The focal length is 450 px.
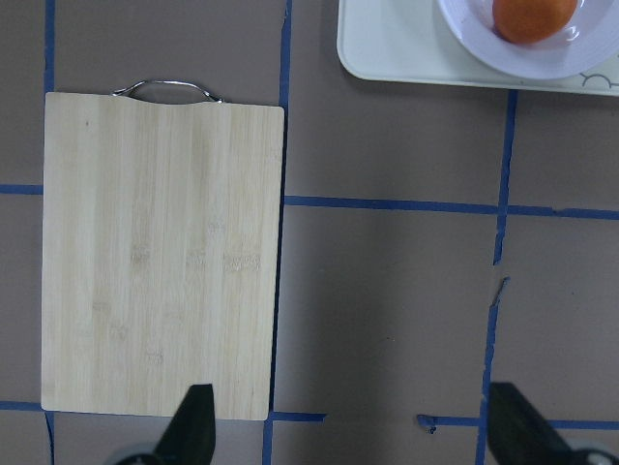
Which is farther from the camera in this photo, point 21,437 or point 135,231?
point 21,437

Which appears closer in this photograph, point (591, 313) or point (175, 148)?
point (175, 148)

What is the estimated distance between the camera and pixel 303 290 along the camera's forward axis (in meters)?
0.484

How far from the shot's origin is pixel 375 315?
0.488 meters

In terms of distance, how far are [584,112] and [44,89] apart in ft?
1.845

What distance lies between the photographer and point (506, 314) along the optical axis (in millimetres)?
489

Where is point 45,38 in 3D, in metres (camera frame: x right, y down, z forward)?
(-0.270, -0.199, 0.453)

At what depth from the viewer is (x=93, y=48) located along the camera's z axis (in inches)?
17.92

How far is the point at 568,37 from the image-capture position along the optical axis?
0.465 meters

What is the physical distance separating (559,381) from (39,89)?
2.092ft

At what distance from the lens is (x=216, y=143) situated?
0.453 metres

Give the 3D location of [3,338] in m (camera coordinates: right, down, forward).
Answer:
(-0.331, 0.112, 0.480)

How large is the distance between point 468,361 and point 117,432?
393 mm

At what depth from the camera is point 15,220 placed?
0.469 meters

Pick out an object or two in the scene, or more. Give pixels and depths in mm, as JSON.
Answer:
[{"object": "orange", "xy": [532, 15], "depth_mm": 415}]

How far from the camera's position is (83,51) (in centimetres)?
45.5

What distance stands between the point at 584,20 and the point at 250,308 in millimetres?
461

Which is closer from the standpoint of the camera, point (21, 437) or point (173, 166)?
point (173, 166)
